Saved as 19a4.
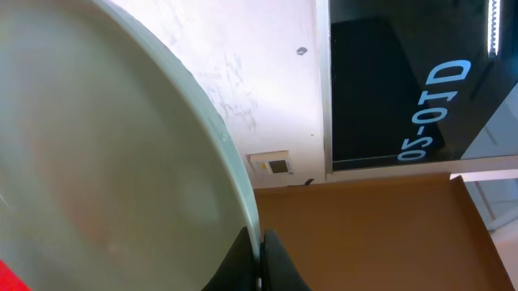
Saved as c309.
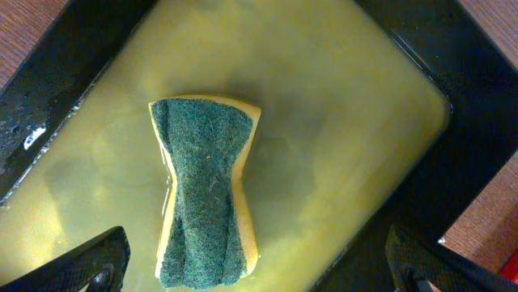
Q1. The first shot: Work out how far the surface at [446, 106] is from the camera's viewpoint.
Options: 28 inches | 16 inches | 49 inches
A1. 28 inches

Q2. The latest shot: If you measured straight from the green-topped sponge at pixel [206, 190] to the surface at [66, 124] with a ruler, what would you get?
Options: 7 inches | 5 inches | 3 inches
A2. 3 inches

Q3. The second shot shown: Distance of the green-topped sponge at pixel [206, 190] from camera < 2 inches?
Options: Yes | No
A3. No

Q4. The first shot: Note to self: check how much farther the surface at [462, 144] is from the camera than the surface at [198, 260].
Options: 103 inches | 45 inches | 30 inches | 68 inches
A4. 30 inches

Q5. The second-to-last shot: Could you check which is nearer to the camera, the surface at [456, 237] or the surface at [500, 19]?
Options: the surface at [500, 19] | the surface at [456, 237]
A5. the surface at [500, 19]

